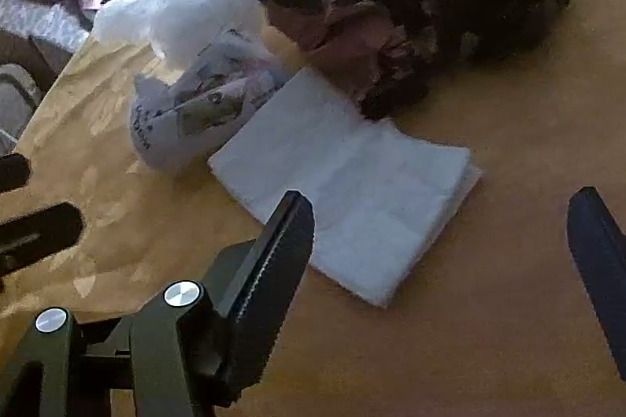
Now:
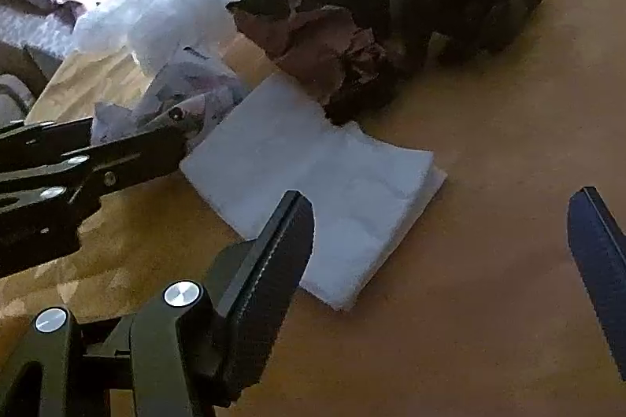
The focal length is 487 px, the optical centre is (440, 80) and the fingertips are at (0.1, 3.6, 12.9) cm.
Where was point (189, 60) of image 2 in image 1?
[231, 41]
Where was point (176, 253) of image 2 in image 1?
[205, 243]
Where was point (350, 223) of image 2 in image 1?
[387, 218]
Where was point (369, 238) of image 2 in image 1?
[406, 233]
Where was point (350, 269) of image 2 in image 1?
[387, 264]
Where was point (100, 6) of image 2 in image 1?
out of view
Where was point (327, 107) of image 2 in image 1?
[362, 103]
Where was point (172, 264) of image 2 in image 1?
[200, 256]
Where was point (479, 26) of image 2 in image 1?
[513, 25]
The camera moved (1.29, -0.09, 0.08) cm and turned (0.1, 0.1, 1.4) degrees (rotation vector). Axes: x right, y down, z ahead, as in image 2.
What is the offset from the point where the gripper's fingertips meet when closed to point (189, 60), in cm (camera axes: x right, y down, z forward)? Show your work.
In image 1: (231, 41)
Lens distortion: too large to triangulate
Depth by eye: about 19.0 cm
Right of the camera: about -10.9 cm
Down from the camera: about -0.9 cm
From the fingertips = (right, down, depth) - fingertips = (-10.9, -0.9, 19.0) - (0.1, 3.6, 12.9) = (-11.0, -4.5, 6.1) cm
Between the fingers? no
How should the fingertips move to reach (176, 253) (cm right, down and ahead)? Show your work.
In image 1: (205, 243)
Lens distortion: too large to triangulate
Depth by eye: about 15.8 cm
Right of the camera: about -10.1 cm
Down from the camera: about 6.6 cm
From the fingertips = (right, down, depth) - fingertips = (-10.1, 6.6, 15.8) - (0.1, 3.6, 12.9) = (-10.2, 3.0, 2.9) cm
Between the fingers? no
